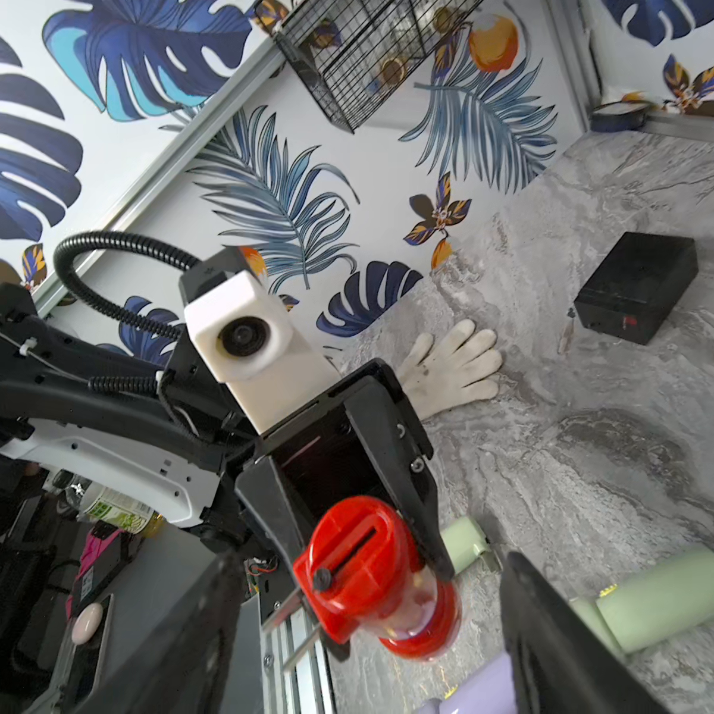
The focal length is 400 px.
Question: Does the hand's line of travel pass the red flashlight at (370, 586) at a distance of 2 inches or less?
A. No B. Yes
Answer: B. Yes

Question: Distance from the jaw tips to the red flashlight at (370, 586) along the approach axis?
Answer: 1.4 centimeters.

